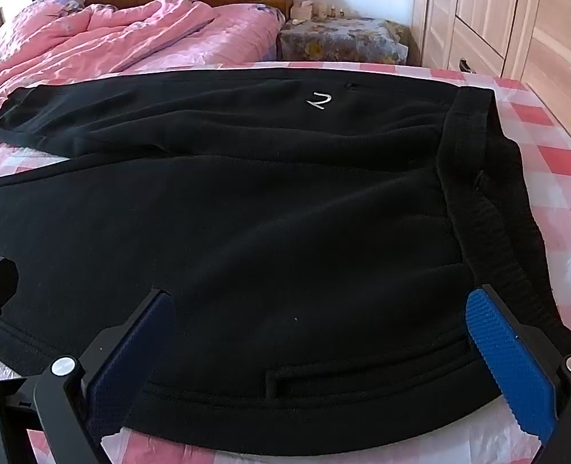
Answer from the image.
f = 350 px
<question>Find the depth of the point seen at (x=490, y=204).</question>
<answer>approximately 0.256 m</answer>
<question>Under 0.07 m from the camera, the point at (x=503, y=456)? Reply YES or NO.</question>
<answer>NO</answer>
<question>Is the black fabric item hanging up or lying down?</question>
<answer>It is lying down, spread out over a checked cloth.</answer>
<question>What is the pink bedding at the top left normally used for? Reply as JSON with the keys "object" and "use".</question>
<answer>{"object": "pink bedding", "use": "covering a person in bed to keep them warm"}</answer>
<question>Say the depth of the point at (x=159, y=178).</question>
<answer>approximately 0.317 m</answer>
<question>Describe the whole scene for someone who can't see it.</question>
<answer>A large black piece of fabric, probably a garment, lies on a pink and white checked cloth, with blue gripper fingers at the lower left and right. Behind it are rumpled pink bedding, a patterned box-like object and pale wooden furniture. It looks like a bedroom.</answer>
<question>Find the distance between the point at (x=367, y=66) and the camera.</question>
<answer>approximately 0.491 m</answer>
